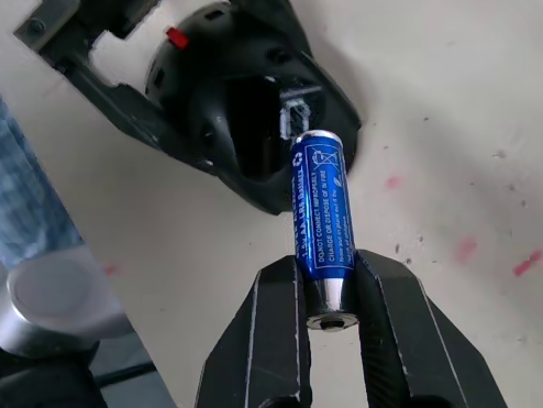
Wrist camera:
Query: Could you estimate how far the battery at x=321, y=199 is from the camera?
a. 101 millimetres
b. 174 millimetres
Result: a. 101 millimetres
